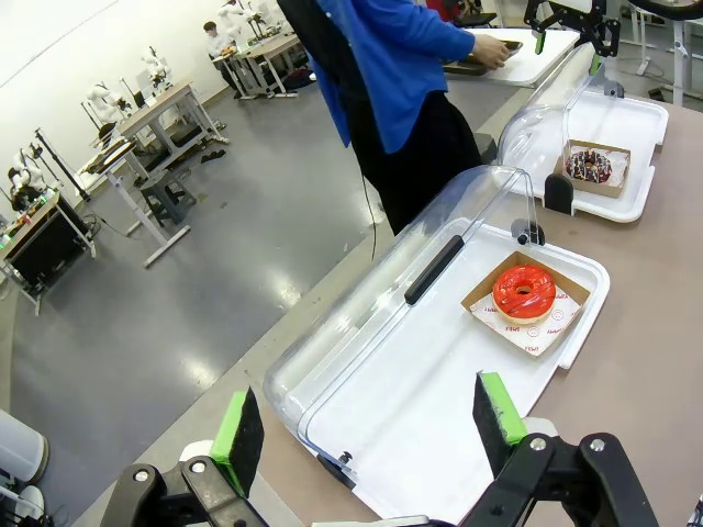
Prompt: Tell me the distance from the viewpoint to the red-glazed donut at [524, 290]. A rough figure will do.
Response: About 0.5 metres.

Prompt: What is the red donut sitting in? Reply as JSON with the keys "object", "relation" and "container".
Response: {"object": "red donut", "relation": "in", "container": "small cardboard box lined with printed paper"}

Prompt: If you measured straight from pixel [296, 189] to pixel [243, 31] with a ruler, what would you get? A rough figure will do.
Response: Roughly 3.4 metres in a straight line.

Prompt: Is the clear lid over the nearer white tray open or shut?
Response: It's open.

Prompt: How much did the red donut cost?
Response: I can't tell its price from the photo.

